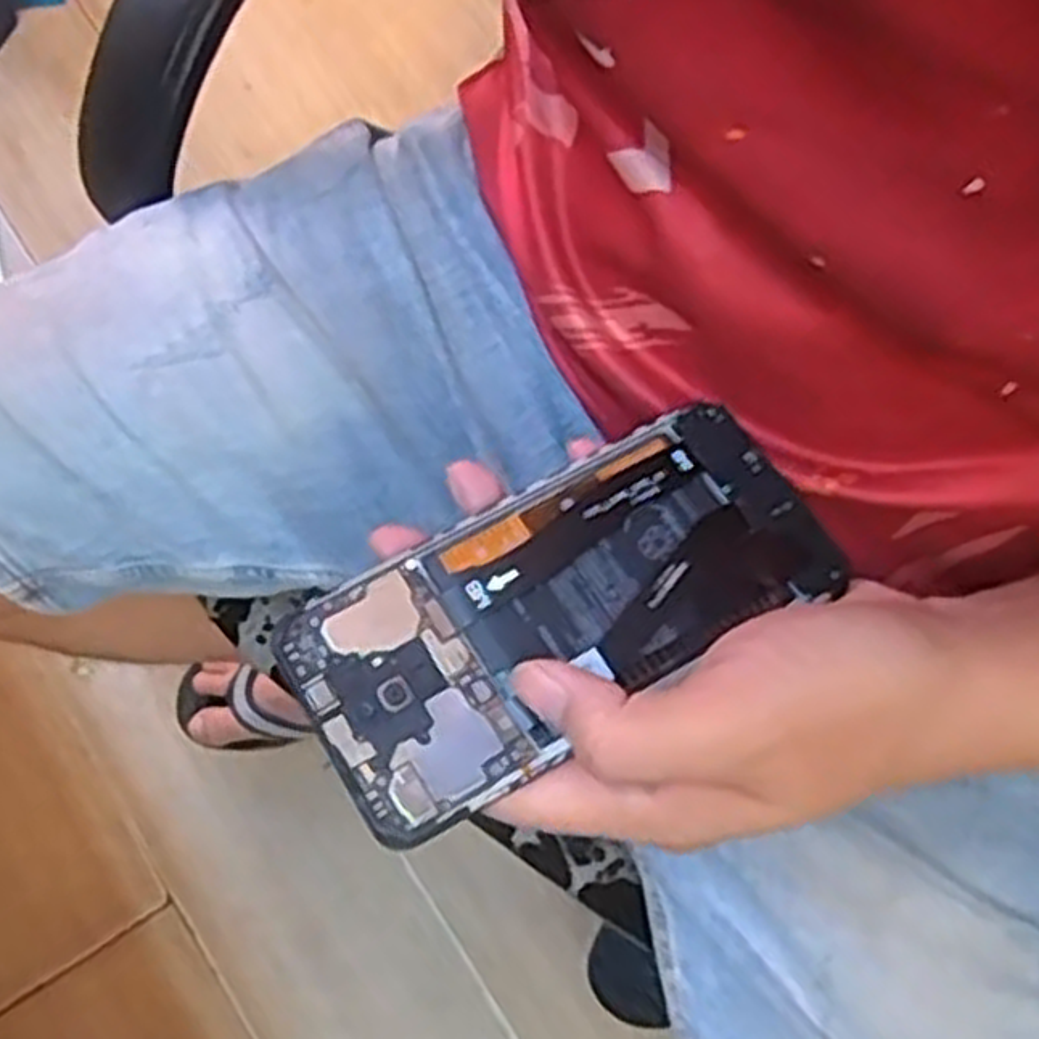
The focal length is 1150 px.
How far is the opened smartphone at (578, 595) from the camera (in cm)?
33.3
